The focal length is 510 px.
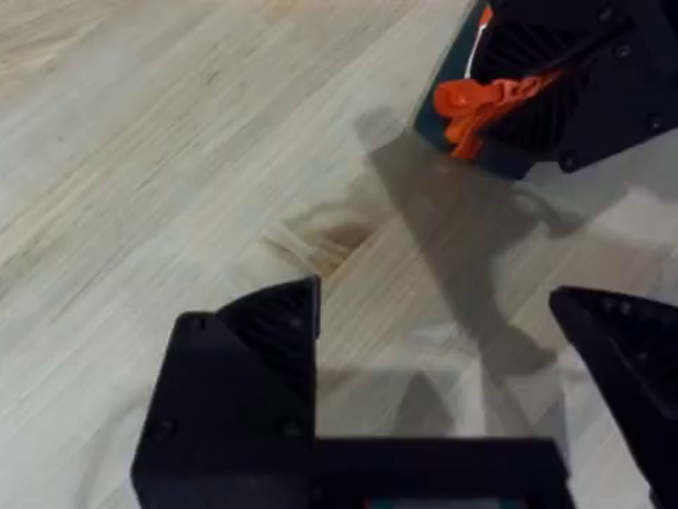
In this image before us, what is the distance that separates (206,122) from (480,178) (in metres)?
0.175

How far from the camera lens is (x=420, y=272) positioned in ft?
0.984

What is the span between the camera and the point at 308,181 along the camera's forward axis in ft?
1.029

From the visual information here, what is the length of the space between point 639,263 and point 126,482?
1.017 feet

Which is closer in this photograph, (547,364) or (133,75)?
(547,364)

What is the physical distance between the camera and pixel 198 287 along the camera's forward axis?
11.31 inches

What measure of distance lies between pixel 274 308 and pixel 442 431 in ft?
0.482

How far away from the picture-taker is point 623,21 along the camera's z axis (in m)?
0.202

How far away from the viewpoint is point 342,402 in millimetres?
273

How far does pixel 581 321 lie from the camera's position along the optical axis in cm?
18.3

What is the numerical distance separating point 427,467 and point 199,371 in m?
0.067

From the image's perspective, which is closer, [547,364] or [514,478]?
[514,478]

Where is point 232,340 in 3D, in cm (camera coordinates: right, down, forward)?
(-3.2, 2.5, 15.1)

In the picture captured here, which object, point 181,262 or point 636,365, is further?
point 181,262

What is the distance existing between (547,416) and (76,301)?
0.263m

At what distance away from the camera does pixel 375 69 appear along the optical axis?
34.4cm

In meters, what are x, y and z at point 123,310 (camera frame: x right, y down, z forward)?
(-0.119, 0.031, 0.280)

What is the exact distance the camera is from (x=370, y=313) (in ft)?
0.950

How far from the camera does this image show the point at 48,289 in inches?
11.06

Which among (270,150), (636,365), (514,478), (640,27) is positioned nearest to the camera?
(514,478)

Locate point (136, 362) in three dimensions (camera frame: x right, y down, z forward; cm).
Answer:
(-10.8, 5.8, 27.1)

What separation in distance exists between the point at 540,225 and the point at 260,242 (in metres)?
0.169

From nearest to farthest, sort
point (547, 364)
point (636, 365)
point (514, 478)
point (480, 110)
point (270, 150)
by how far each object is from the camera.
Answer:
1. point (514, 478)
2. point (636, 365)
3. point (480, 110)
4. point (547, 364)
5. point (270, 150)
